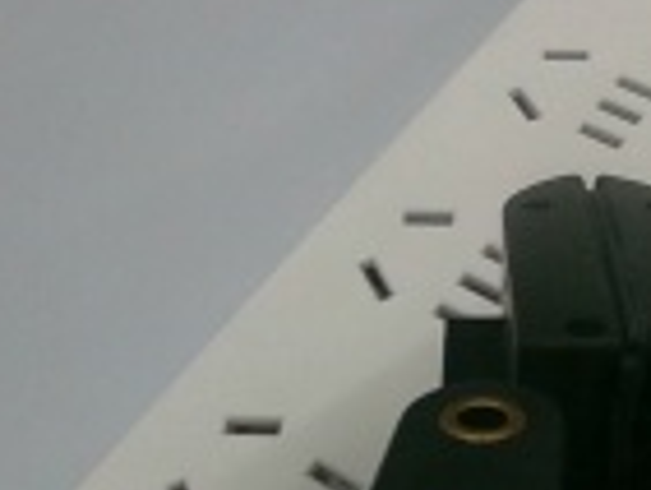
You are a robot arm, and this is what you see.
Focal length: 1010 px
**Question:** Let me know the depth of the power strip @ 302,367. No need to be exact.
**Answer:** 14cm.

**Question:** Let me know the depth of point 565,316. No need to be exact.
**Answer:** 9cm.

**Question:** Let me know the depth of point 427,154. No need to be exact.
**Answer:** 16cm.

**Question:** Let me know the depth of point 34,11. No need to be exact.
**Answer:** 26cm.

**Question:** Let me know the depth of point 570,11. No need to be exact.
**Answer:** 18cm.

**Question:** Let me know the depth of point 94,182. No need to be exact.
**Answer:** 22cm.

